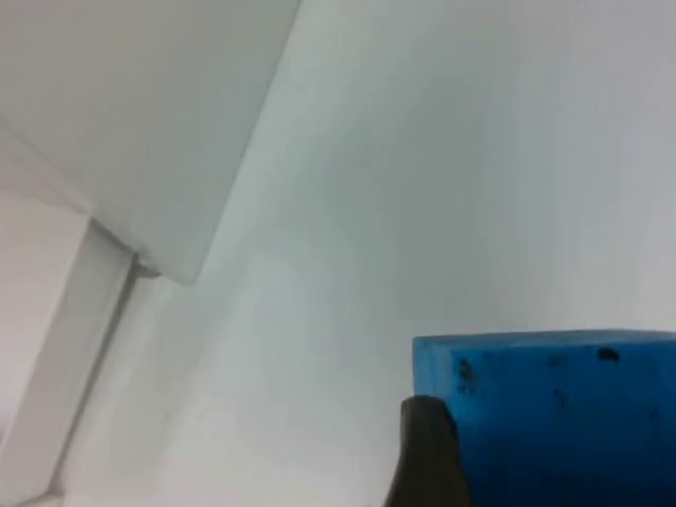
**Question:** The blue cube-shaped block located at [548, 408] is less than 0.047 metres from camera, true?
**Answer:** no

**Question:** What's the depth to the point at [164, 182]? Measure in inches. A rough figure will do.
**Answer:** About 11 inches.

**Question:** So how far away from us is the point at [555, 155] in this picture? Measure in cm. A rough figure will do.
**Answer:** 37 centimetres, roughly.

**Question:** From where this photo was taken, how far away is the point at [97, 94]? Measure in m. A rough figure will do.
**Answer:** 0.20 metres, roughly.

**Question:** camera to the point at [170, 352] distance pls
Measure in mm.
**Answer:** I'd estimate 343 millimetres.

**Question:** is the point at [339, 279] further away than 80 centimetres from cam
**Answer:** no

